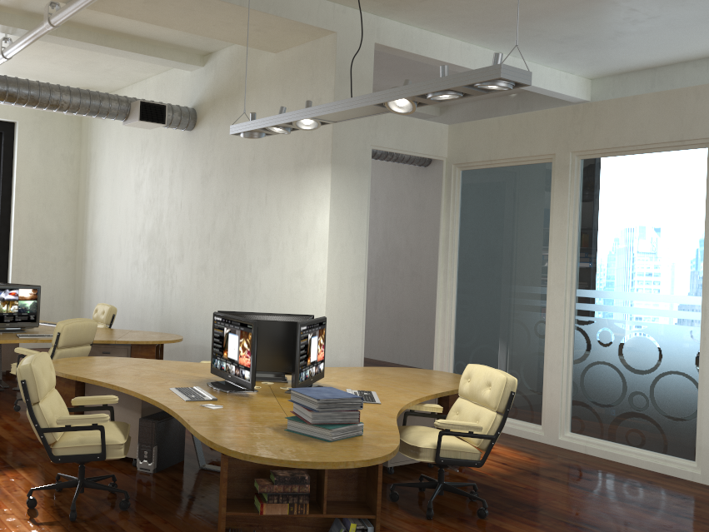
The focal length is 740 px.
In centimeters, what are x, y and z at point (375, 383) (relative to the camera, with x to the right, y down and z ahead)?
(16, 98, 632)

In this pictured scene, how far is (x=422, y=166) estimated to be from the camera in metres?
13.0

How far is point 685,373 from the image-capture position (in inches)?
278

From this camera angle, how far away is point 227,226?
915 cm

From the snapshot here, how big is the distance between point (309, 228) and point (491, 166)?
219 centimetres

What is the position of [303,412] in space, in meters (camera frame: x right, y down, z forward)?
(-0.30, 0.86, 4.34)

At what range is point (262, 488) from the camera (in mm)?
3913

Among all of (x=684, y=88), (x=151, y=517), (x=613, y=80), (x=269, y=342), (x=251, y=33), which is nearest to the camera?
(x=151, y=517)

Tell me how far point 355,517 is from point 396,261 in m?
9.59

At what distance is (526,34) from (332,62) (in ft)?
8.09

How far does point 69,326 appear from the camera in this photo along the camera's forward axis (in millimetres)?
7288

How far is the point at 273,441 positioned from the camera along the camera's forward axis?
4.05 m

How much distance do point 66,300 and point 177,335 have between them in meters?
4.75

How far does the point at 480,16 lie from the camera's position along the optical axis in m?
8.19

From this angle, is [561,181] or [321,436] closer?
[321,436]

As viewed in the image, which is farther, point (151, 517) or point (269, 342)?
point (269, 342)

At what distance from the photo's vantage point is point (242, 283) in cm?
886

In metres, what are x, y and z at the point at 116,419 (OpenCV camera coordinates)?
(-1.95, 1.27, 5.88)

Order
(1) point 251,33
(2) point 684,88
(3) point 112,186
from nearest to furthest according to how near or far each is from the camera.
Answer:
(2) point 684,88 → (1) point 251,33 → (3) point 112,186

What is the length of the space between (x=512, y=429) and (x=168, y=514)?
14.5 ft

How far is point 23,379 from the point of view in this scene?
448cm

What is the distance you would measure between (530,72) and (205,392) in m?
3.04

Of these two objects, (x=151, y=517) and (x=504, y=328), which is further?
(x=504, y=328)
